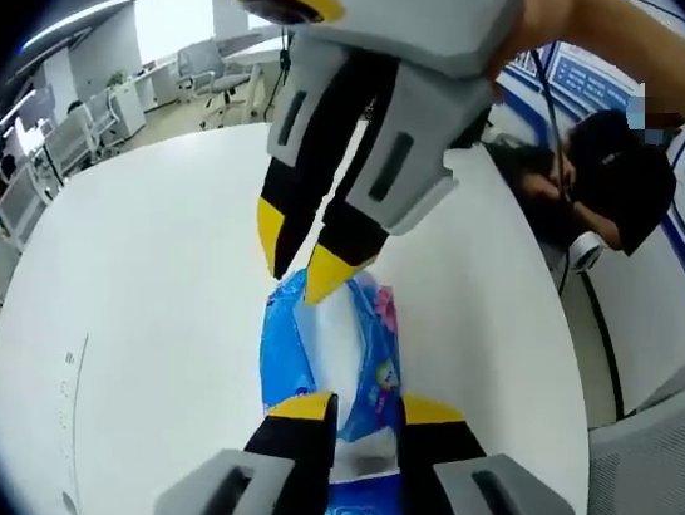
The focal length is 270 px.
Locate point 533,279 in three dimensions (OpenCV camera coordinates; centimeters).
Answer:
(21.9, 2.3, 24.5)

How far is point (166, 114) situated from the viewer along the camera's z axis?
2.669 metres

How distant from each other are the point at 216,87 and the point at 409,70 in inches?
99.38

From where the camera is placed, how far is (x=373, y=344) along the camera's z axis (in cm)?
15.0

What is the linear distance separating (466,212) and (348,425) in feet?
0.921

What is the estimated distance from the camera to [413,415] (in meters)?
0.081

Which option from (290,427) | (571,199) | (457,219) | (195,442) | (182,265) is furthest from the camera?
(571,199)

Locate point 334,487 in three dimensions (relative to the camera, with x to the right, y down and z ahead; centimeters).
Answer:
(-0.8, 12.9, 10.8)

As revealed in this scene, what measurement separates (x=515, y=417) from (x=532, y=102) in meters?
2.300

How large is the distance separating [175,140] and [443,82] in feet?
1.990

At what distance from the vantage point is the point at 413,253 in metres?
0.266

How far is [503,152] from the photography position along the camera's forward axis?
28.76 inches

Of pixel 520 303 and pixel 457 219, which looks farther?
pixel 457 219

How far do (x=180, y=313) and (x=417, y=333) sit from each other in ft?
0.745

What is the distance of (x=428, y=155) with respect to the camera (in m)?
0.078

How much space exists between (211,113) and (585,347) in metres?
3.688

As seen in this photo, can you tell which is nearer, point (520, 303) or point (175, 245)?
point (520, 303)

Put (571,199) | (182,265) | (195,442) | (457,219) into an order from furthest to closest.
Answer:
(571,199)
(457,219)
(182,265)
(195,442)

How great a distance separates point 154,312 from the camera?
0.733ft

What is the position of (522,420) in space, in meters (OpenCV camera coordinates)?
(0.153, 0.140, 0.157)

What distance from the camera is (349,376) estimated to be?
0.460 feet

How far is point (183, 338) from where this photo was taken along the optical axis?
20.8 cm

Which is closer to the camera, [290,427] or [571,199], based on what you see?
[290,427]
